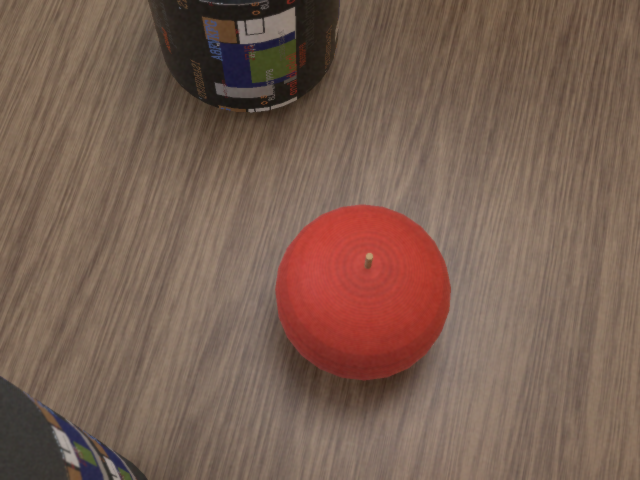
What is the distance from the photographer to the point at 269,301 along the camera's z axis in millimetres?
381

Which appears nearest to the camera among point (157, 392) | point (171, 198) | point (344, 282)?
point (344, 282)

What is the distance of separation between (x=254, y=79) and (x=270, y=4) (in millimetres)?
51

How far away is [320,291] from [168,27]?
130mm

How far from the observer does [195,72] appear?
1.262 ft

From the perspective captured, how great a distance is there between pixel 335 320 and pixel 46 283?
0.138m

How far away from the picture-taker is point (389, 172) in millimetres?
403

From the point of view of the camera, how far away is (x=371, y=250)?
12.71 inches

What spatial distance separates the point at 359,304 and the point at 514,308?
0.094 metres

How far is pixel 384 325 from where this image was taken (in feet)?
1.045

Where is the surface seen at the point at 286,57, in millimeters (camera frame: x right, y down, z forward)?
(-14, -76, 372)

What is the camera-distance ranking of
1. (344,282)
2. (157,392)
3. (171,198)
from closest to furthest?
(344,282), (157,392), (171,198)

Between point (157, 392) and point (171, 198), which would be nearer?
point (157, 392)

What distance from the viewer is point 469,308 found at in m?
0.381

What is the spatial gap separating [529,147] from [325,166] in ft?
0.309

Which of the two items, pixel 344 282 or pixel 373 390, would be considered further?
pixel 373 390

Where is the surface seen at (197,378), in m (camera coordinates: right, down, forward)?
(-0.051, 0.057, 0.369)

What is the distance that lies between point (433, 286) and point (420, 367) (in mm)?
57

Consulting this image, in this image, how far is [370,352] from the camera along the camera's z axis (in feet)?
1.059

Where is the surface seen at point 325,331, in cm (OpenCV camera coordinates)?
(0.2, 3.3, 32.2)

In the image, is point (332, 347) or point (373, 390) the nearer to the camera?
point (332, 347)

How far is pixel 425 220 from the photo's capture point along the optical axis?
1.296 ft

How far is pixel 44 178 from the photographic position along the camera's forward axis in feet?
1.311
